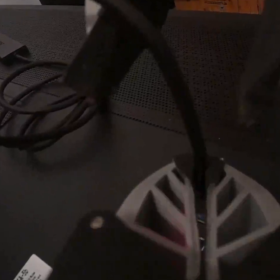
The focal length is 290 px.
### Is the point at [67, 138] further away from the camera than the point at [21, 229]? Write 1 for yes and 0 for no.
1

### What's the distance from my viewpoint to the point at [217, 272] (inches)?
3

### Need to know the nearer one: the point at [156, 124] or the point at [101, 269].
point at [101, 269]

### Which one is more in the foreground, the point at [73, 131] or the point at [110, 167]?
point at [110, 167]

